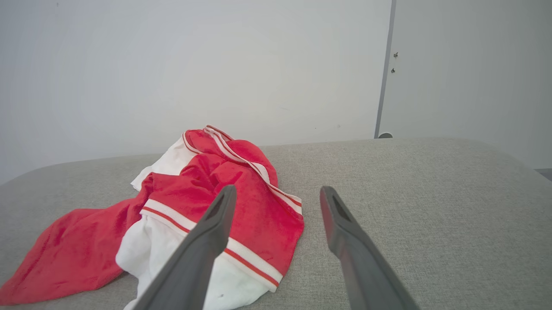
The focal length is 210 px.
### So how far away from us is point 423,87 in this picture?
The range from the camera to point 423,87 is 57.6 cm.

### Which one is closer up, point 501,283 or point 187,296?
Depth-wise, of point 501,283 and point 187,296, the nearer is point 187,296.

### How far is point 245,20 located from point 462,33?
Point 462,33 lies at a distance from point 245,20 of about 52.7 cm.

